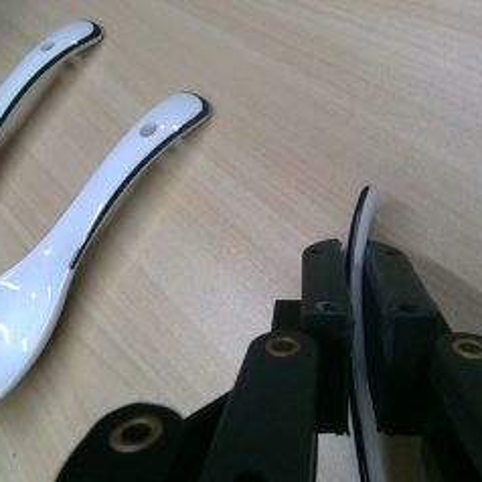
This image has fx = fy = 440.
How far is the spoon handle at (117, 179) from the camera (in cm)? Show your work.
True size: about 7.2 cm
Edge pixels: (48, 260), (193, 94)
Apparent size = sqrt((193 - 48)^2 + (260 - 94)^2) = 220 px
Depth = focal length * true size / apparent size = 440 * 7.2 / 220 = 14.4 cm
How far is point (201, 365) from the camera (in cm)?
12.5
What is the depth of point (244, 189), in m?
0.14
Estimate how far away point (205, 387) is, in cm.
12.2
